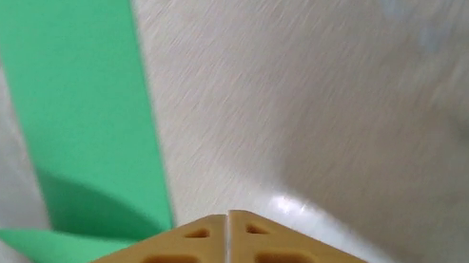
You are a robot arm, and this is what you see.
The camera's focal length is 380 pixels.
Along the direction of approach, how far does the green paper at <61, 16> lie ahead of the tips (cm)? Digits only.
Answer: 7.0
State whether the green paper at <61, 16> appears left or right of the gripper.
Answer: left
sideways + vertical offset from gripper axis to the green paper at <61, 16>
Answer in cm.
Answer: left 6.4; up 3.5
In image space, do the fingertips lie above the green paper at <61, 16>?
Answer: no
